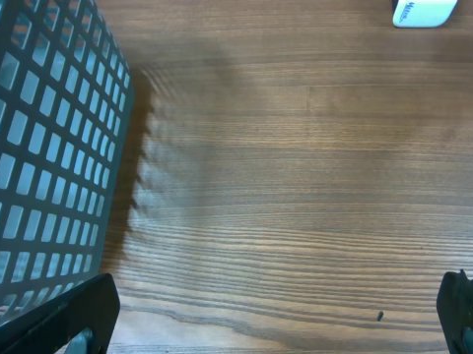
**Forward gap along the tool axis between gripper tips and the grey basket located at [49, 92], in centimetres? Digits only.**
21.7

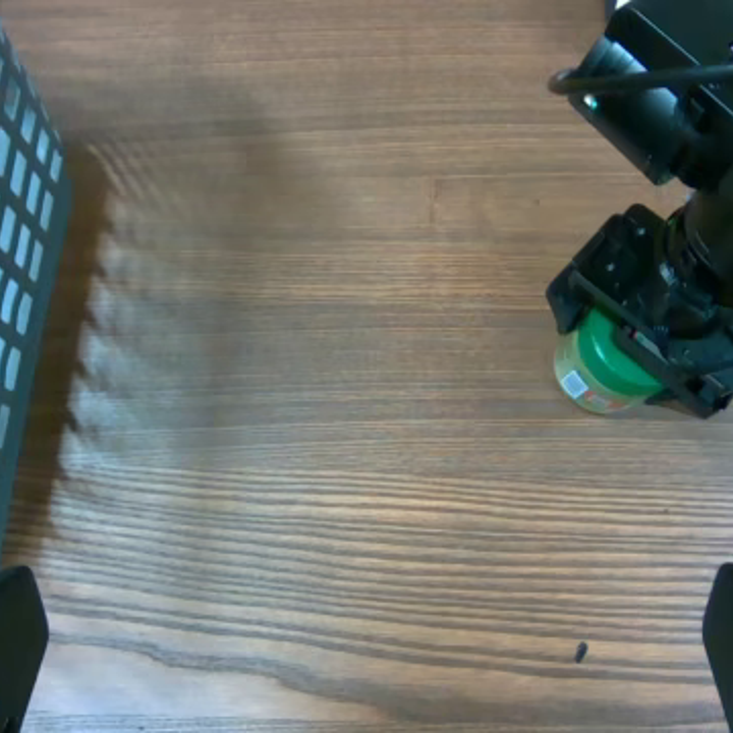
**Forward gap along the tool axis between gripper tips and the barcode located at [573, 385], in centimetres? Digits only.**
30.9

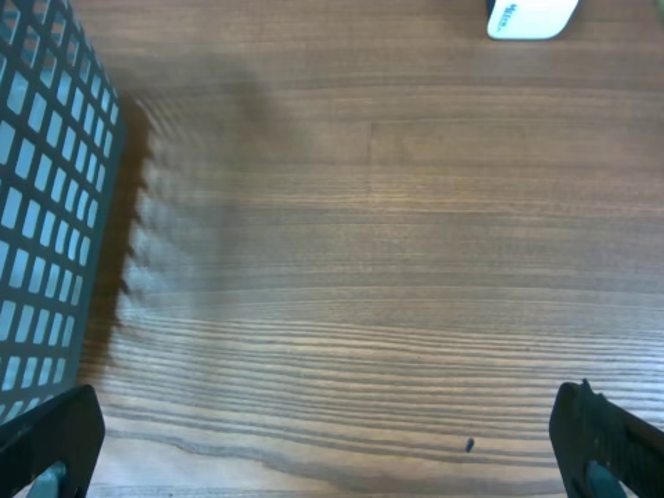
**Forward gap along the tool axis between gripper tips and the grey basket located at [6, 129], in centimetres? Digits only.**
21.7

